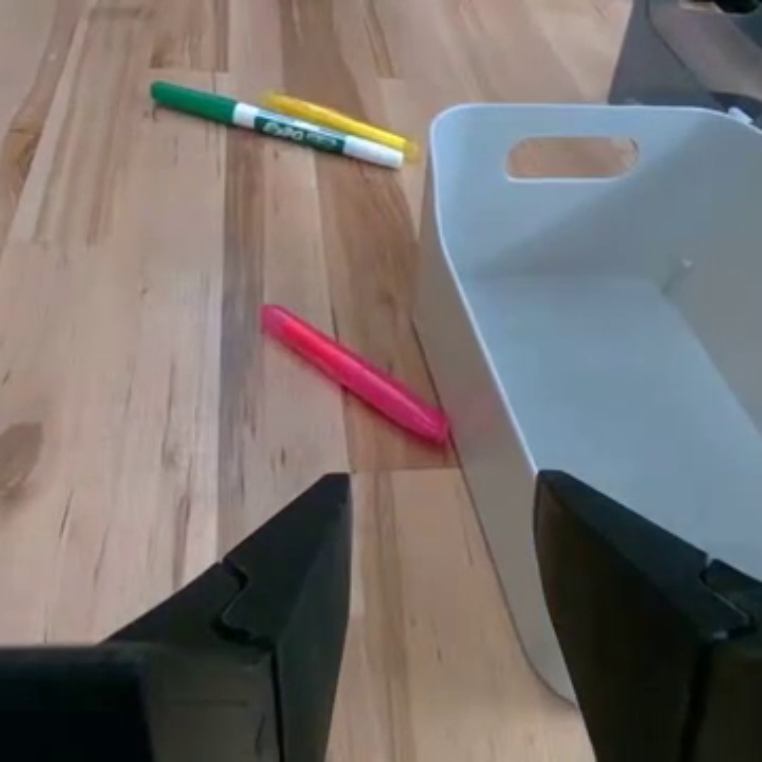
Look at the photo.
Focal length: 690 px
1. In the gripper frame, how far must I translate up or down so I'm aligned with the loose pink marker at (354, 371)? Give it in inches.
1.2 inches down
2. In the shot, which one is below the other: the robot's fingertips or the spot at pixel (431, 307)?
the robot's fingertips
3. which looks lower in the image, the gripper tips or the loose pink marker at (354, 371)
the gripper tips
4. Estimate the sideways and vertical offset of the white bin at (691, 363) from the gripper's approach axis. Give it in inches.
4.7 inches right and 1.5 inches down
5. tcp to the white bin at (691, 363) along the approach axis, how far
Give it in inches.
around 7.1 inches
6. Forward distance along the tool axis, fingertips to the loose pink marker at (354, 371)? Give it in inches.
around 5.6 inches
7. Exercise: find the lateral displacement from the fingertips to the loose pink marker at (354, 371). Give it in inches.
0.9 inches left
